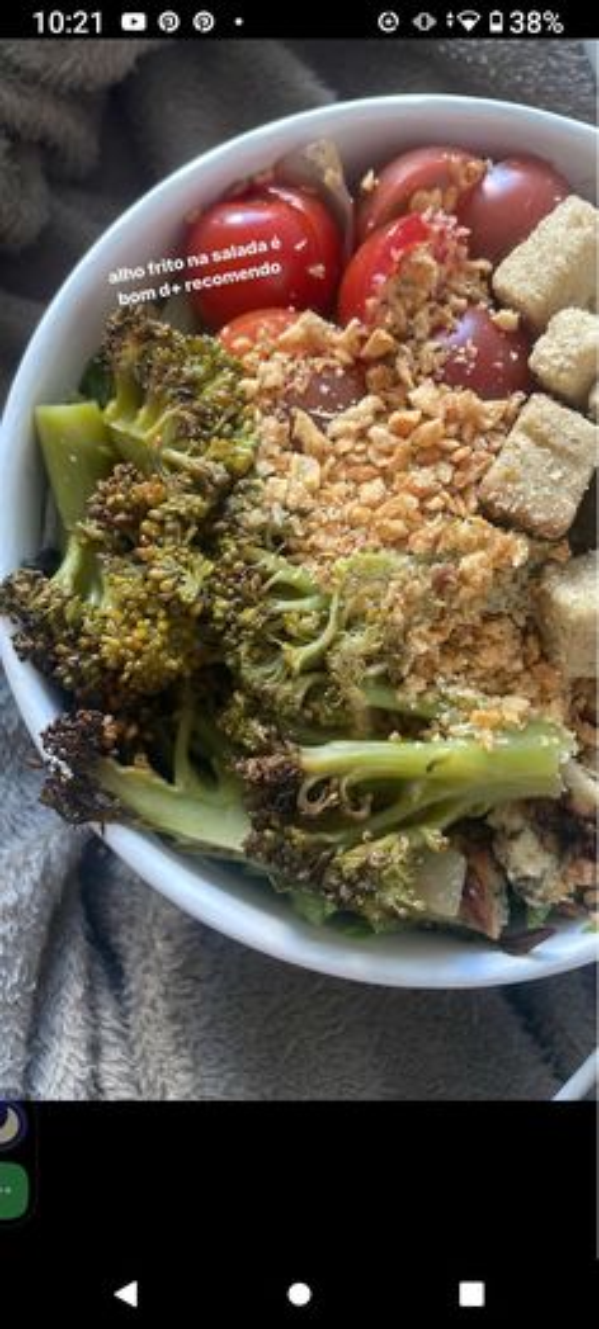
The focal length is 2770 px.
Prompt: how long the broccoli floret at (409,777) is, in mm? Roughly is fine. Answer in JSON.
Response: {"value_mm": 59}

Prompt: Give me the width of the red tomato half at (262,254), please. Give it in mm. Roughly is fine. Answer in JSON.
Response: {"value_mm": 31}

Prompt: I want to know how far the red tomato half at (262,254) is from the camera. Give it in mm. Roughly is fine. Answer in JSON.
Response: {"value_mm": 551}

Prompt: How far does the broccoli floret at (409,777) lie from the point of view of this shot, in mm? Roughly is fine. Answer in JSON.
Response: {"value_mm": 515}

